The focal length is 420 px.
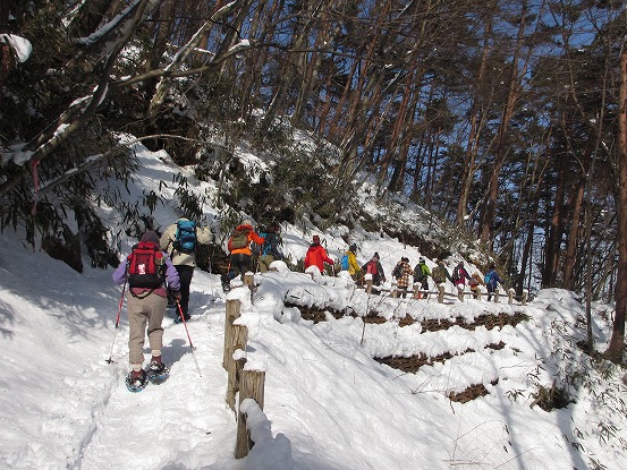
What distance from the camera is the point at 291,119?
18.6 m

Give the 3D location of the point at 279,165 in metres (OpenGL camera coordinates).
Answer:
(-1.25, 2.55, -15.48)

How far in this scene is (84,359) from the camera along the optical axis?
502 centimetres

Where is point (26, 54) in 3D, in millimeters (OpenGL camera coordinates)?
(-2873, 1806, -4247)

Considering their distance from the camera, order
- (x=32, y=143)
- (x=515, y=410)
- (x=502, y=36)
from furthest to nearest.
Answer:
(x=515, y=410) → (x=502, y=36) → (x=32, y=143)

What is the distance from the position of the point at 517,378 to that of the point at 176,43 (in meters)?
16.8

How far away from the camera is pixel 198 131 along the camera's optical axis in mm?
13459

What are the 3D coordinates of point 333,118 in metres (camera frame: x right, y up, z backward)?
(1.10, 6.28, -22.58)

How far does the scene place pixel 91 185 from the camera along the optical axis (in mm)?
8539

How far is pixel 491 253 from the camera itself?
23715 millimetres

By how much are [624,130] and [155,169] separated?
47.7 ft

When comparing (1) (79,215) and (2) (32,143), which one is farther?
(1) (79,215)

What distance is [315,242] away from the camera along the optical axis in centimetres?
932

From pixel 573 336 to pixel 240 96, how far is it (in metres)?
14.1

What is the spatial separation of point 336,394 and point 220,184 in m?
9.20

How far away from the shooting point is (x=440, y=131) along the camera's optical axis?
1146 inches

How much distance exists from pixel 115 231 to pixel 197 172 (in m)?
4.26

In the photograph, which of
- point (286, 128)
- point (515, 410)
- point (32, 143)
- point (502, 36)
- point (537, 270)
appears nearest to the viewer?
point (32, 143)

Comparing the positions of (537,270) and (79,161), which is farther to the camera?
(537,270)

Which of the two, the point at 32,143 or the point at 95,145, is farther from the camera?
the point at 95,145

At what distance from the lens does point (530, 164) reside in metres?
25.3

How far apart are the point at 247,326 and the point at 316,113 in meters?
22.4

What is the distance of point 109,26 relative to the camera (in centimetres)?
498
